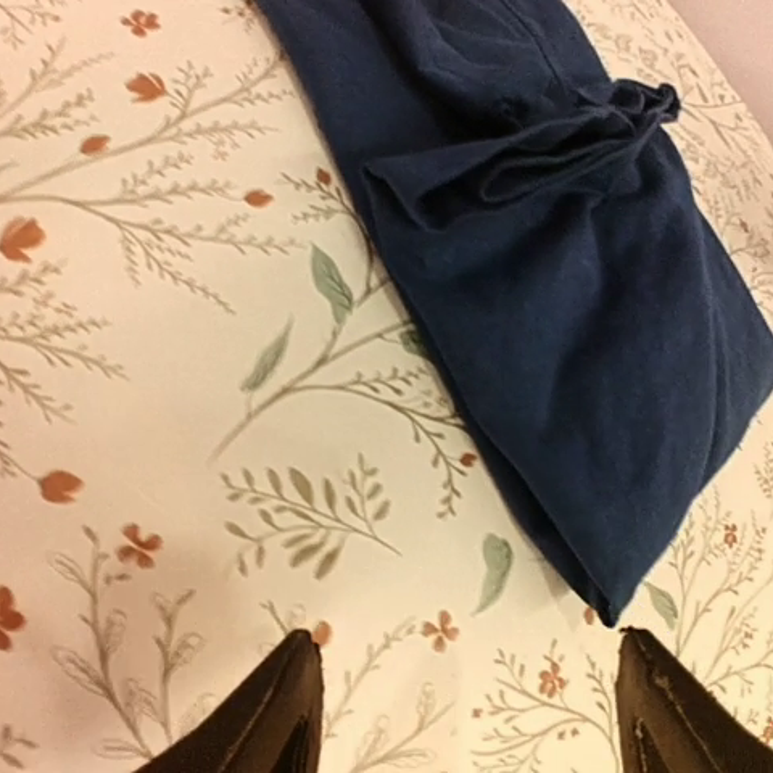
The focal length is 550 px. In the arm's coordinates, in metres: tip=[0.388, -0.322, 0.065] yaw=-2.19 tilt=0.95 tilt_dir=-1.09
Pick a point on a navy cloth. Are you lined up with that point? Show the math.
Navy cloth: at (604, 350)
Spot straight below the gripper: (349, 627)
Gap right in the image ≈ 0.088 m
Gap up in the image ≈ 0.099 m
Image right, in the arm's axes = (cos(yaw), sin(yaw)) = (cos(-2.19), sin(-2.19)) = (-0.580, -0.814)
Image up, in the arm's axes = (-sin(yaw), cos(yaw)) = (0.814, -0.580)
Move = gap right × image right + gap up × image up = 0.088 × (-0.580, -0.814) + 0.099 × (0.814, -0.580) = (0.030, -0.129) m
New position = tip + move = (0.388, -0.322) + (0.030, -0.129) = (0.418, -0.451) m
Distance to move = √(0.030² + (-0.129)²) = 0.132 m
Lined up (within 0.02 m)? 0.132 ≥ 0.02, so no
